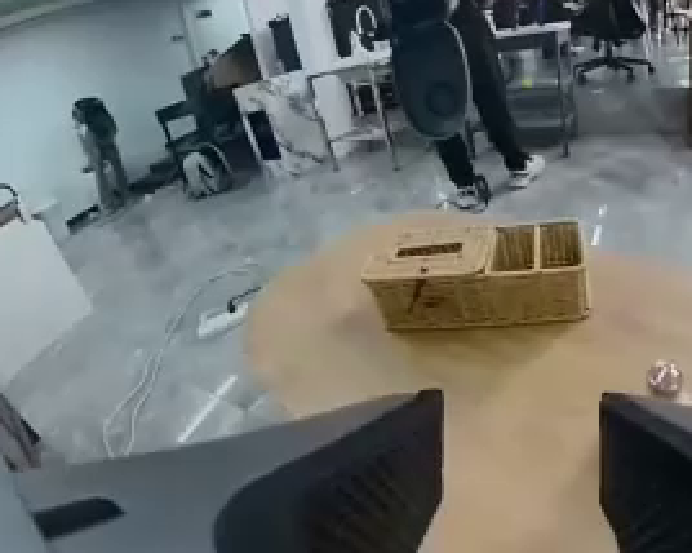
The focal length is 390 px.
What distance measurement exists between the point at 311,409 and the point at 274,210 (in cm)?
239.8

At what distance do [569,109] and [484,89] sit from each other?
2.875 feet

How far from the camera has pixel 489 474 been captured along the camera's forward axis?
37.2cm

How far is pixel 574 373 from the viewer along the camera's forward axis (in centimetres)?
40.9

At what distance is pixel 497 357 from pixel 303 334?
337 mm

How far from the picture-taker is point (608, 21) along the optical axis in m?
1.967

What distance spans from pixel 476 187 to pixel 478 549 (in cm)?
180.7

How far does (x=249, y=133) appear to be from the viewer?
3.507 m

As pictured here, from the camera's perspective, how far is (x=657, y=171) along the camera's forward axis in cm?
148.1

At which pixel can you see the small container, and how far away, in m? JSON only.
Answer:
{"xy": [667, 375], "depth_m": 0.242}

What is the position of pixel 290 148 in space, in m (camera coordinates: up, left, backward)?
(1.047, 0.505, -3.356)

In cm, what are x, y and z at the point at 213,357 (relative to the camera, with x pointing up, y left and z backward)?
(-31.3, 52.0, -162.5)

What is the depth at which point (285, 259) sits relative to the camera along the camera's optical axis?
6.900ft

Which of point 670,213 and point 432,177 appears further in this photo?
point 432,177

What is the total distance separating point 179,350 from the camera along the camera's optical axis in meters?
1.759

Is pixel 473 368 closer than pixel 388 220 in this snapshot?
Yes

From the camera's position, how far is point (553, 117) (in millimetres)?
2064

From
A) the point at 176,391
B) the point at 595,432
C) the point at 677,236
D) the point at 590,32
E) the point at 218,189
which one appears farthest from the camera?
the point at 218,189
